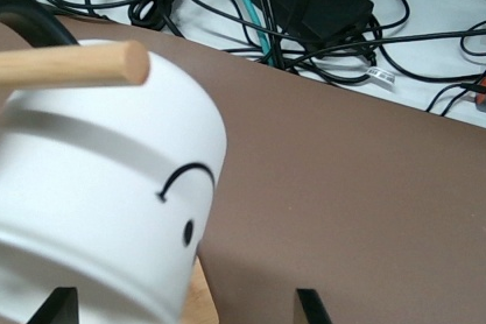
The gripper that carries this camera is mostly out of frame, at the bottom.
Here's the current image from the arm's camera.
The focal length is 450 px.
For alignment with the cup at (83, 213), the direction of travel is left.
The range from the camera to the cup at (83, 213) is 11.8 cm.
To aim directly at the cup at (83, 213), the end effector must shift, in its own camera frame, up.
